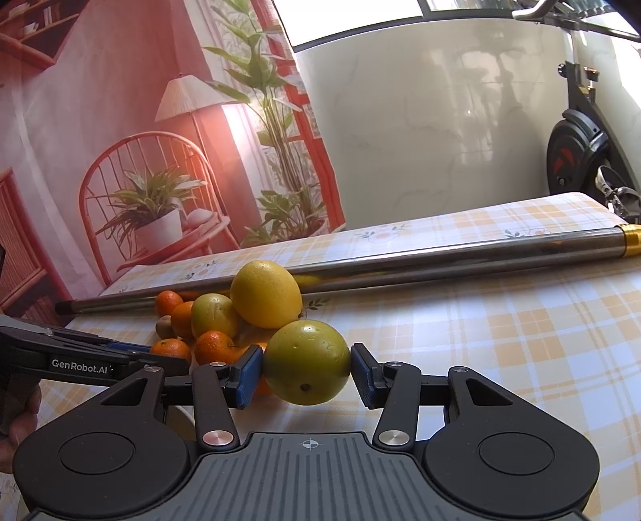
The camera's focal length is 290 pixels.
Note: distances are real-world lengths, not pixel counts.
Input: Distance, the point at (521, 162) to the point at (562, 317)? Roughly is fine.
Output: I'd say 125 centimetres.
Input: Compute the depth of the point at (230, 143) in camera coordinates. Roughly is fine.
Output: 83 centimetres or so.
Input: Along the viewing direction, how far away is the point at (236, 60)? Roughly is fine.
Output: It's 77 centimetres away.
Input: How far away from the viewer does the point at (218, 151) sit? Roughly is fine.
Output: The depth is 82 centimetres.
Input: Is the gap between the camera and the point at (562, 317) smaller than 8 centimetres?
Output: no
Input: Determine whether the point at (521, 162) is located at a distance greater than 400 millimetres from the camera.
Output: yes
